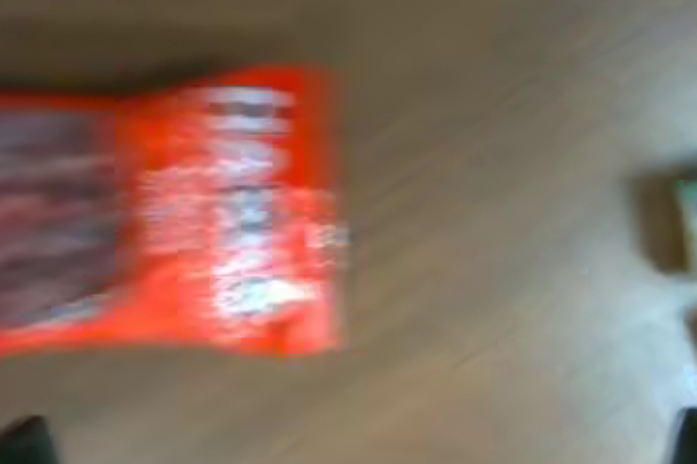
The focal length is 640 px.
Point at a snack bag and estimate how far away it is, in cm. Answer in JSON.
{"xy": [58, 220], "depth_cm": 24.1}
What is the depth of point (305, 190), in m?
0.253
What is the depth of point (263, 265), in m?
0.248
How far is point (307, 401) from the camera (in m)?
0.282
